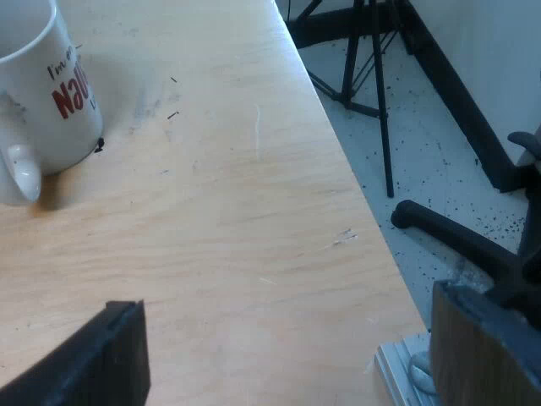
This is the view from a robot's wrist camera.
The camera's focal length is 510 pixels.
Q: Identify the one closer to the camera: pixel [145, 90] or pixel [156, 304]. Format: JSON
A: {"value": "pixel [156, 304]"}
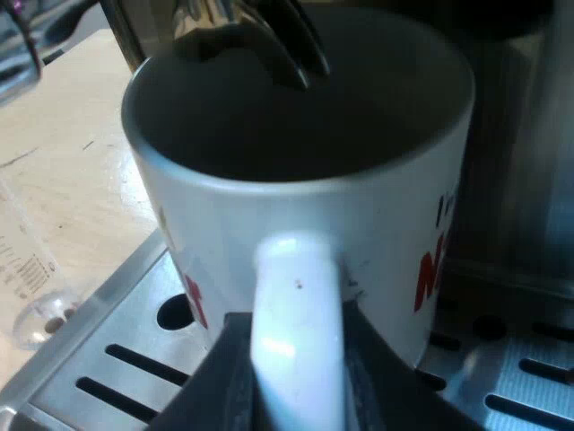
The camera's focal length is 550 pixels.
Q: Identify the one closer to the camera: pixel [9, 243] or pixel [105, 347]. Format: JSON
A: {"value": "pixel [105, 347]"}
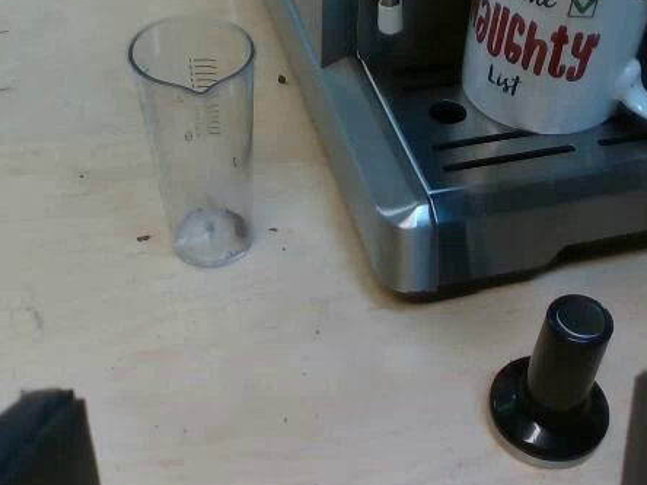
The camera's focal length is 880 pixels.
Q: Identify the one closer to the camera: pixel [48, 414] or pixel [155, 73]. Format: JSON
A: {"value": "pixel [48, 414]"}
